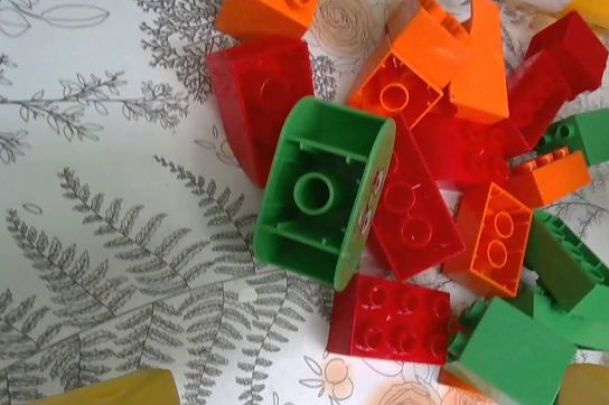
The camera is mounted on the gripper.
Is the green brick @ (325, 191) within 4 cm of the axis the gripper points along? yes
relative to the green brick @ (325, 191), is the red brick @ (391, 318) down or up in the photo down
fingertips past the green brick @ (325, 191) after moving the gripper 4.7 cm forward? no
